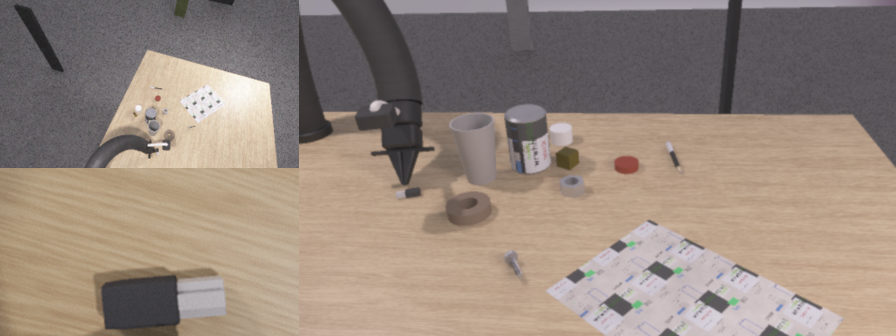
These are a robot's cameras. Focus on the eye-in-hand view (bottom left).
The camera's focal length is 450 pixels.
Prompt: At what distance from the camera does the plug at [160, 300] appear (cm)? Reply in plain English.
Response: The plug at [160, 300] sits 14.2 cm from the camera.

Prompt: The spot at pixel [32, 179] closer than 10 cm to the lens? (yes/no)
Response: No

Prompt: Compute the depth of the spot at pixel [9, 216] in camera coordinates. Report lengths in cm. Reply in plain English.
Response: The z-distance from the camera to the spot at pixel [9, 216] is 15.4 cm.

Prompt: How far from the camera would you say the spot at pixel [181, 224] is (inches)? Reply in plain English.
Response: From the lens, the spot at pixel [181, 224] is about 5.9 in away.

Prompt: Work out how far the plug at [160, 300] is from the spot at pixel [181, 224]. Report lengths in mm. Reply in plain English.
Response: In the real scene, the plug at [160, 300] and the spot at pixel [181, 224] are separated by 27 mm, point to point.

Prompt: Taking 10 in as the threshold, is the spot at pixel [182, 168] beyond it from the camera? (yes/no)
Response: No

